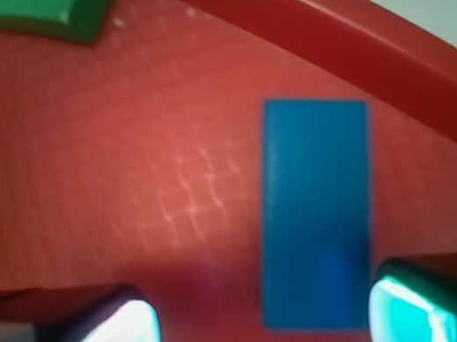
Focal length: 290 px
The camera is separated from the green block @ (59, 10) by 0.080 m.
The longest measurement of the blue block @ (315, 238) is around 0.060 m.
The physical width of the blue block @ (315, 238) comes out to 0.028 m.
